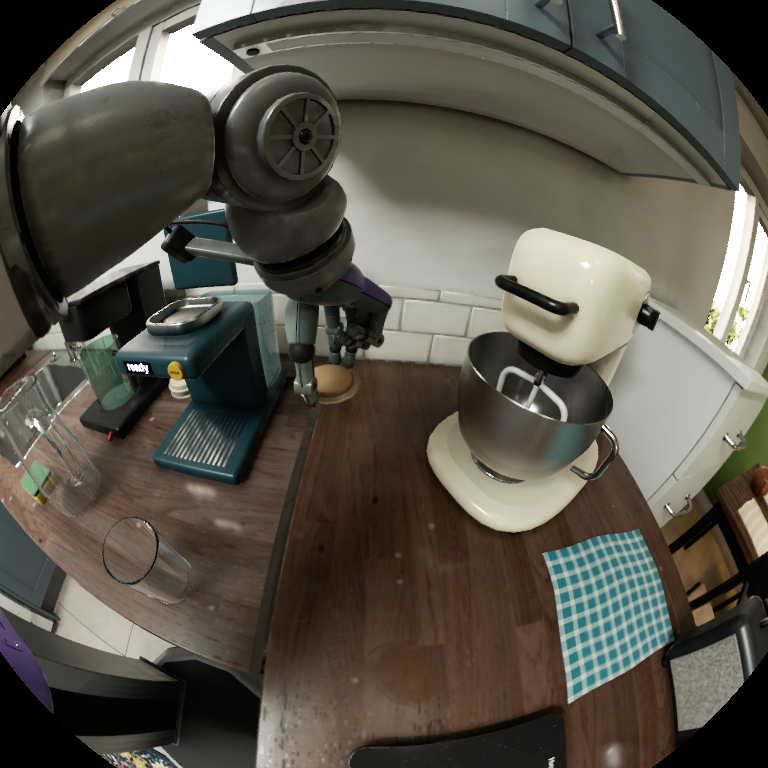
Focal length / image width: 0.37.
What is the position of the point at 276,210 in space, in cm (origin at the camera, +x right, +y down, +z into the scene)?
(-4.8, -7.7, 10.2)

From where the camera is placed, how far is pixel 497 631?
21.1 cm

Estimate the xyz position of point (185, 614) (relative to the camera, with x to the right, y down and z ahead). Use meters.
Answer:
(-0.226, 0.262, 0.186)

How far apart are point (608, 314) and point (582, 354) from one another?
1.79 inches

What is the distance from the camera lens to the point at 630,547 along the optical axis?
268mm

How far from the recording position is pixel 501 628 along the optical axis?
0.213 meters

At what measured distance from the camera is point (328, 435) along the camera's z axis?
0.452 m

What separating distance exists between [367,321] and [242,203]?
184 millimetres

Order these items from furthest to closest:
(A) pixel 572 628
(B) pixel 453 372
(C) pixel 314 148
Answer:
(B) pixel 453 372, (A) pixel 572 628, (C) pixel 314 148

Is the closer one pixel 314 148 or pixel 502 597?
pixel 314 148

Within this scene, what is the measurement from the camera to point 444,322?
0.601 m

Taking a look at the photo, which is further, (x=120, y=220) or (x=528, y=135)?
(x=528, y=135)

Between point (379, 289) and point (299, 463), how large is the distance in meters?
0.321

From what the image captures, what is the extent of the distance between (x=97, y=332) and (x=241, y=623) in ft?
1.658

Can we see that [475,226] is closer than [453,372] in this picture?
Yes

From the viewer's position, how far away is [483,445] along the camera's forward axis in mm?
299

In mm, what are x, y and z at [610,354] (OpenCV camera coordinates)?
(332, -43, 319)

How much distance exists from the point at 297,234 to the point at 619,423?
73.8cm

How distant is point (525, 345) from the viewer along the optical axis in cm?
27.6

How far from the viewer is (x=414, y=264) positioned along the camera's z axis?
0.533 m

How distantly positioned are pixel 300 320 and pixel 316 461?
0.259 m

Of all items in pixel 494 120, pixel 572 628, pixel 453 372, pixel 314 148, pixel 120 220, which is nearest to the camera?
pixel 120 220

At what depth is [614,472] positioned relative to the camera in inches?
15.71
